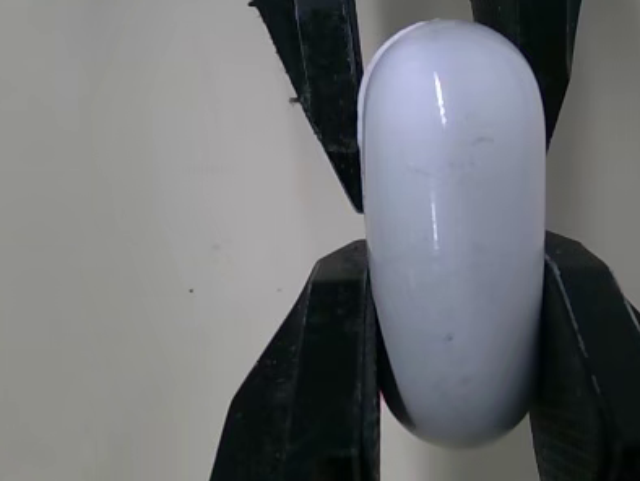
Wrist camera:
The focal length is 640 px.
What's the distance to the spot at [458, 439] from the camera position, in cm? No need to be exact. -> roughly 7 cm
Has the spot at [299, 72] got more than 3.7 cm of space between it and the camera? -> yes
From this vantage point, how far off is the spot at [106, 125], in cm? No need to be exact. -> roughly 17 cm
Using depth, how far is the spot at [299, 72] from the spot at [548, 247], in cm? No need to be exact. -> roughly 4 cm
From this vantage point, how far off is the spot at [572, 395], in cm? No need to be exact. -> roughly 6 cm
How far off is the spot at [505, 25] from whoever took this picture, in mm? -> roughly 91 mm
